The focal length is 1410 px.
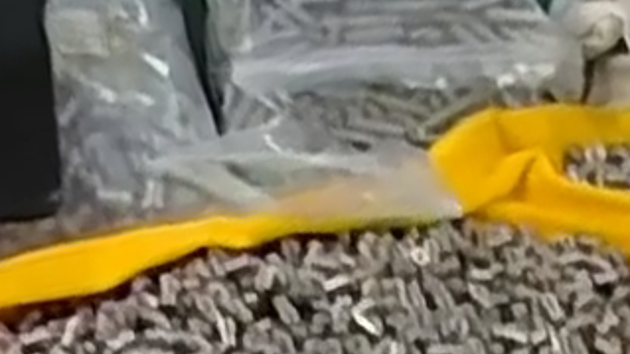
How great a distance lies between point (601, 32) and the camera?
1.903ft

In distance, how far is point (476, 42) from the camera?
1.893 feet

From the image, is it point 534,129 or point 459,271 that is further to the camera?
point 534,129

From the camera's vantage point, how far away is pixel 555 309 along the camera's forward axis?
19.48 inches

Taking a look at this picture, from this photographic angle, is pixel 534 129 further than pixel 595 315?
Yes

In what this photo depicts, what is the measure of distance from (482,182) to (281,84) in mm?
89

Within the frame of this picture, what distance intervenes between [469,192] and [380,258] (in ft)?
0.231

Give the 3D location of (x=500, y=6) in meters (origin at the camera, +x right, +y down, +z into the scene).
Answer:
(0.077, -0.070, 0.583)

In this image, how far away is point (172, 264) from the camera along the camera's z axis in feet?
1.592

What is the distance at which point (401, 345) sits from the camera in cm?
45.4

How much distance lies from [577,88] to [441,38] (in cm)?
6.5

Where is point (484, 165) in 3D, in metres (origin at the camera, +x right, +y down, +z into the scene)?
(0.067, -0.005, 0.556)

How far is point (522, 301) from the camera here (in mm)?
496

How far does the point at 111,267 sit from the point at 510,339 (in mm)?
137

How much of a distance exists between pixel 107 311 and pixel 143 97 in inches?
4.23

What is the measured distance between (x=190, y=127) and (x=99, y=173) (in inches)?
1.76

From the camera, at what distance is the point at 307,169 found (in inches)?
18.95

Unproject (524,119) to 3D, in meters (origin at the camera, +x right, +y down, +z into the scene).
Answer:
(0.084, -0.023, 0.565)

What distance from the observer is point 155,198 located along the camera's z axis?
1.677 ft

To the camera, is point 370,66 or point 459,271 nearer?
point 459,271

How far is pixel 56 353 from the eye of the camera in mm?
454
